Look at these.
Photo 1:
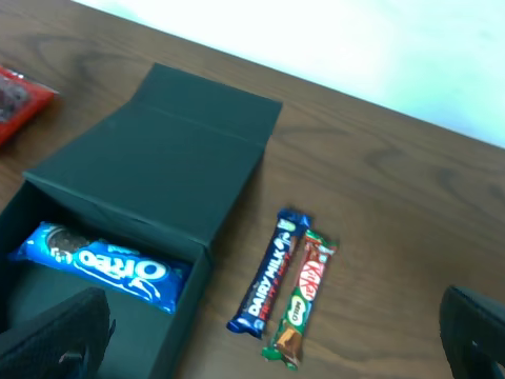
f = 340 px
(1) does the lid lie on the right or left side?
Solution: left
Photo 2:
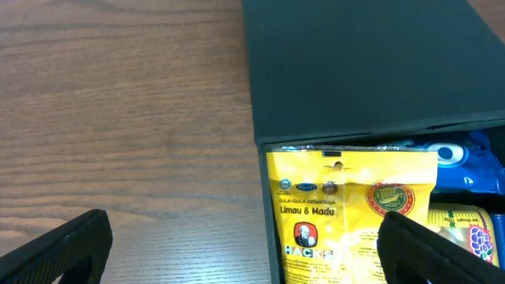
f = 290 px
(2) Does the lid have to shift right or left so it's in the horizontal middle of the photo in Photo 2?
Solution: left
